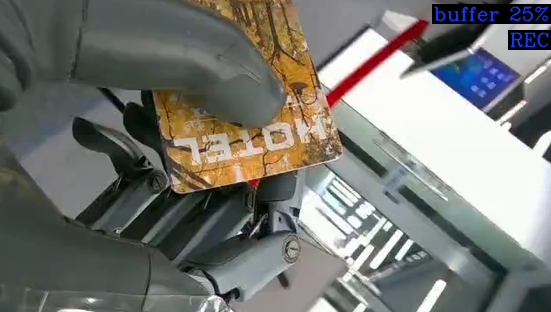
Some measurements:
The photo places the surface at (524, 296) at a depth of three hundred thirty-two centimetres.
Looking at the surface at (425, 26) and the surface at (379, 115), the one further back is the surface at (379, 115).
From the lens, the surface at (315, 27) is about two hundred eighty-five centimetres away.
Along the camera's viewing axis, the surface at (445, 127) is three hundred forty-seven centimetres out.
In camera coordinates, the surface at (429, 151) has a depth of three hundred thirty-two centimetres.
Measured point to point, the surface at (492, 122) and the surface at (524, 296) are one hundred fifty-nine centimetres apart.
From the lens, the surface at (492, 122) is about three hundred sixty-one centimetres away.
